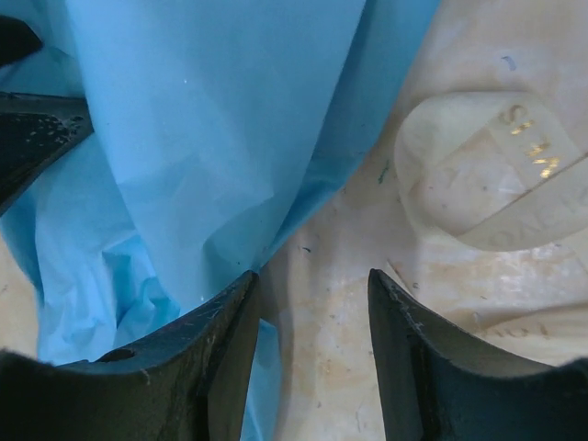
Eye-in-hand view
(1) How far is pixel [84, 188] from pixel [446, 81]? [centimetres] Number only.
Solution: 15.5
(2) Which of these is closer to the viewer: pixel [314, 410] or pixel [446, 81]?
Solution: pixel [446, 81]
(3) Depth of pixel [529, 387] from the viewer? [centimetres] Number only.
Solution: 4.0
(4) Pixel [84, 188] or pixel [392, 340], farther from camera?
Solution: pixel [84, 188]
(5) Pixel [21, 346] or pixel [204, 329], farther from camera?
Solution: pixel [21, 346]
(6) Pixel [21, 346] is how far from pixel [529, 387]? [centimetres] Number only.
Solution: 30.3
(7) So how far is pixel [204, 329] from pixel [392, 340]? [centimetres] Number only.
Solution: 4.7
